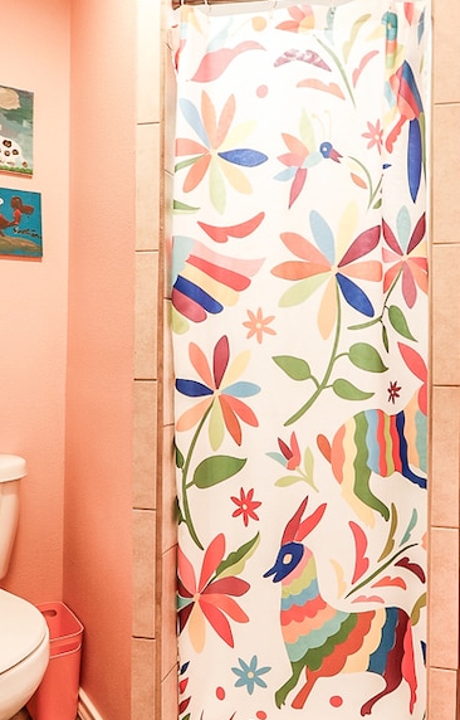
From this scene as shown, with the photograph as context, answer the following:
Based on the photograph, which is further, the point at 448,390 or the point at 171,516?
the point at 171,516

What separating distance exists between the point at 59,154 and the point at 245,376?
1159 millimetres

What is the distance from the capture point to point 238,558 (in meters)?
1.65

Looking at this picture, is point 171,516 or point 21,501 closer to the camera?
point 171,516

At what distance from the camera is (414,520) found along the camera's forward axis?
4.96ft

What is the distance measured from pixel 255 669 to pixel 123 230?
1.25 meters

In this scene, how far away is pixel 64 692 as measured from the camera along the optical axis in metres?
1.95

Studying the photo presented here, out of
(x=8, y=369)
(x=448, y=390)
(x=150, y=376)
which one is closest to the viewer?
(x=448, y=390)

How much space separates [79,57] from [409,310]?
1.43 m

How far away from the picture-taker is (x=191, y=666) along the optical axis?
1687mm

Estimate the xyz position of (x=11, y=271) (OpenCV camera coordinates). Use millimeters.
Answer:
(-742, -308, 2145)

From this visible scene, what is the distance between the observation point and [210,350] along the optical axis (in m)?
1.63

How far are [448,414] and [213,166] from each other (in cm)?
89

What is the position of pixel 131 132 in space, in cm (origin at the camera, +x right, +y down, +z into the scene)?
(-26, -62, 165)

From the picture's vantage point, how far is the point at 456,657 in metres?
1.36

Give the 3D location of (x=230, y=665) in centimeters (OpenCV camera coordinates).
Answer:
(1, 83, 166)

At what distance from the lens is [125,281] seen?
1.69 m

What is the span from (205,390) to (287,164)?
64cm

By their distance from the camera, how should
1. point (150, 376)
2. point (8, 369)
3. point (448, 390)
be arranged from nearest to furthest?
1. point (448, 390)
2. point (150, 376)
3. point (8, 369)

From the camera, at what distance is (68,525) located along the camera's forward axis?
2197 mm

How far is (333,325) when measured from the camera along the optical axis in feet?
5.11

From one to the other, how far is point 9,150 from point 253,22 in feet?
3.24

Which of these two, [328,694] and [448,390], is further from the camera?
[328,694]
